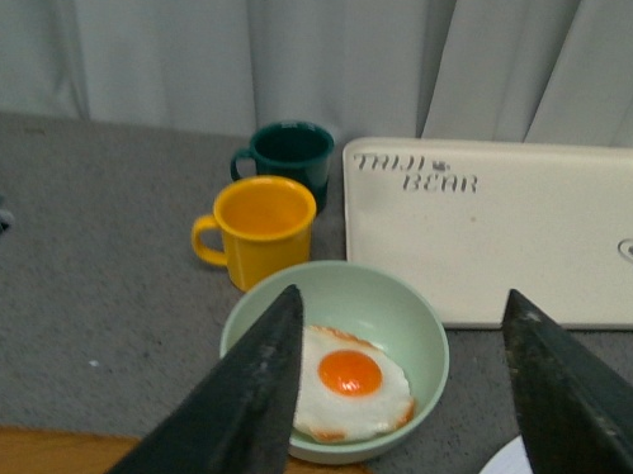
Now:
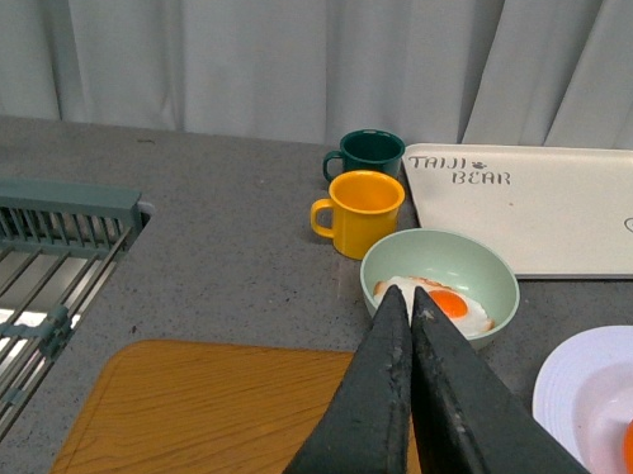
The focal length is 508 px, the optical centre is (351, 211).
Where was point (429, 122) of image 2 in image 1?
[380, 111]
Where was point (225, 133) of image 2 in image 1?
[135, 122]
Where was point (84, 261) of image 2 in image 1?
out of view
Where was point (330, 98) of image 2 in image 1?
[258, 80]
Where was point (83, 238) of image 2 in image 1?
out of view
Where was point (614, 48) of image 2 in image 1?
[612, 20]
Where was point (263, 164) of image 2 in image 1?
[171, 161]
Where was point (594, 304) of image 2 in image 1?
hidden
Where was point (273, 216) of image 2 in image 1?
[162, 231]
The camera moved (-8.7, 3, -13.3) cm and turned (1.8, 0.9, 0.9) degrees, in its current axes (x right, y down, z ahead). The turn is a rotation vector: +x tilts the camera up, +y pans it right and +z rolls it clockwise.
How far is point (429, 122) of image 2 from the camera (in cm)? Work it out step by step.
In image 1: (380, 111)
Lens distortion: small
Corrected for the turn = (380, 111) rotated by (-1.8, -0.9, -0.9) degrees = (370, 127)
Disparity in x = 370 − 429 = -59 px
Pixels from centre = 370 − 351 = 19 px
Depth = (focal length × move right − pixels from centre × move ahead) / disparity = (508 × (-8.7) − 19 × (-13.3)) / (-59) = (-4419.6 − (-252.7)) / (-59) = -4166.9 / (-59) = 70.6 cm
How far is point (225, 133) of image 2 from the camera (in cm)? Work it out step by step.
In image 1: (135, 122)
Lens distortion: small
Corrected for the turn = (135, 122) rotated by (-1.8, -0.9, -0.9) degrees = (125, 141)
Disparity in x = 125 − 225 = -100 px
Pixels from centre = 125 − 351 = -226 px
Depth = (focal length × move right − pixels from centre × move ahead) / disparity = (508 × (-8.7) − (-226) × (-13.3)) / (-100) = (-4419.6 − 3005.8) / (-100) = -7425.4 / (-100) = 74.3 cm
